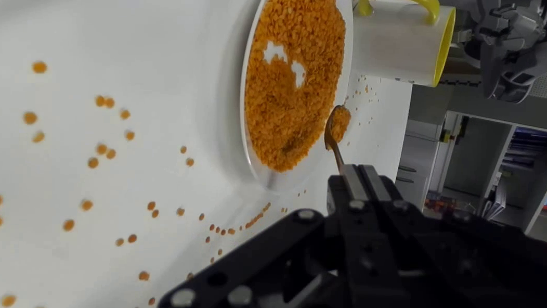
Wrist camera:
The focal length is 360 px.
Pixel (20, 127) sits 0.125 m from the camera.
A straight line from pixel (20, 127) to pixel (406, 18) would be 0.328 m long.
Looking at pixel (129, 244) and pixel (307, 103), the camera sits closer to pixel (129, 244).
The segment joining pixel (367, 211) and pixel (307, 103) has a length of 0.186 m.
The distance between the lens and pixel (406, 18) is 0.338 m.
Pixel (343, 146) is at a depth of 0.463 m.
